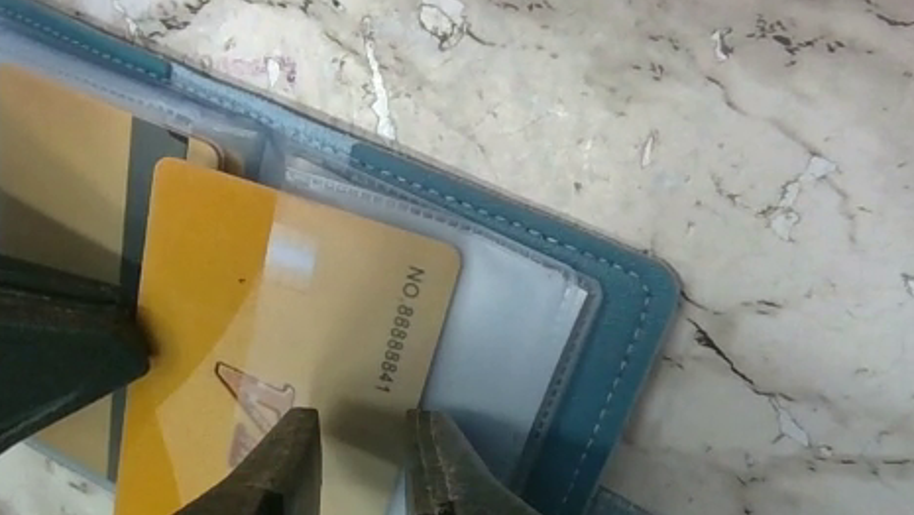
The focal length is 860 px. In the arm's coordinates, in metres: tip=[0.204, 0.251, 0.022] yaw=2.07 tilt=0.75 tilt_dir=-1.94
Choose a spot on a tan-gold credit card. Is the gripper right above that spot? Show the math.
Tan-gold credit card: pixel (291, 293)
Spot straight below the gripper: (378, 416)
Offset right in the picture ≈ -0.017 m
Offset up in the picture ≈ 0.021 m
Picture right, in the arm's axes = (cos(yaw), sin(yaw)) = (cos(2.07), sin(2.07)) = (-0.479, 0.878)
Picture up, in the arm's axes = (-sin(yaw), cos(yaw)) = (-0.878, -0.479)
Move = offset right × picture right + offset up × picture up = -0.017 × (-0.479, 0.878) + 0.021 × (-0.878, -0.479) = (-0.010, -0.025) m
New position = tip + move = (0.204, 0.251) + (-0.010, -0.025) = (0.194, 0.226) m
Length of the move = √((-0.010)² + (-0.025)²) = 0.027 m
Lined up (within 0.02 m)? 0.027 ≥ 0.02, so no
